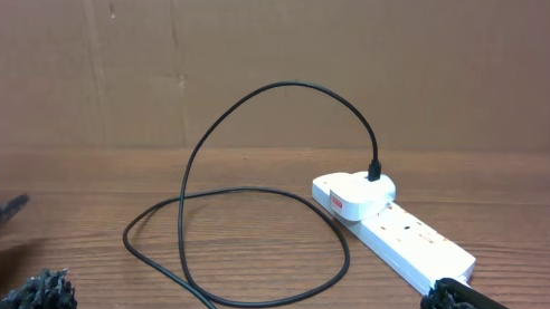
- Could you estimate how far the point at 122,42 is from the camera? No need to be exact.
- 57 centimeters.
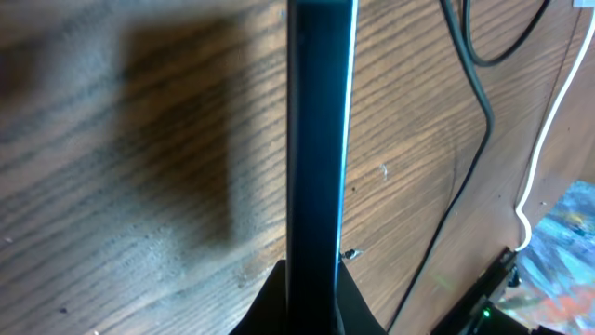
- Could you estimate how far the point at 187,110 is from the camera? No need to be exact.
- 12 centimeters.
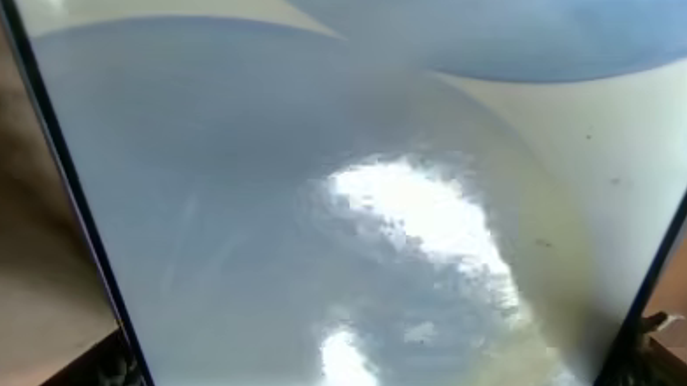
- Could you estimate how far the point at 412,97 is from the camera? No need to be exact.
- 6 centimeters.
